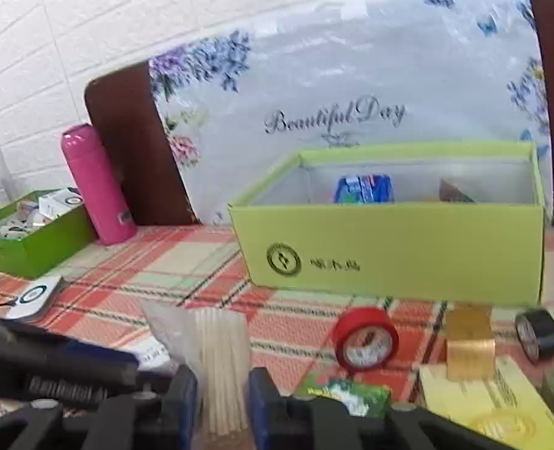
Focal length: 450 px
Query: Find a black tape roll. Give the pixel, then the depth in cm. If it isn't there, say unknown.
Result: (537, 335), 27 cm
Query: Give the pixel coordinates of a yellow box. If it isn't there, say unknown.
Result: (506, 414)
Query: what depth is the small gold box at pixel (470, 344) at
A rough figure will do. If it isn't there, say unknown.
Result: 25 cm
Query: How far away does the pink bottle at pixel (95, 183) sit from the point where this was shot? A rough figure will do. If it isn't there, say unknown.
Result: 66 cm
